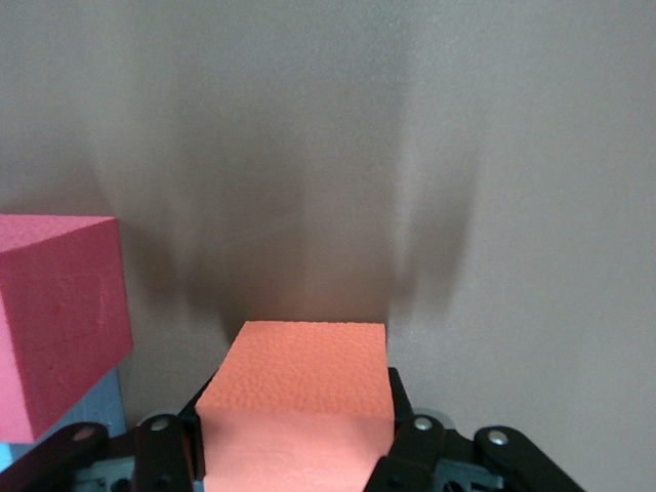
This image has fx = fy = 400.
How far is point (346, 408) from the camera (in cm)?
11.5
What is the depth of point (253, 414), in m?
0.115
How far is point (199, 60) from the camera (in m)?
0.145
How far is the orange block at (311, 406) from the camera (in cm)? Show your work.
Real span ≈ 5.7 cm
Edge pixels: (196, 406), (392, 406)
Span in the image = 392 - 196 = 196 px
Distance from the camera = focal length × real span / span in the image = 400 × 5.7 / 196 = 11.6 cm
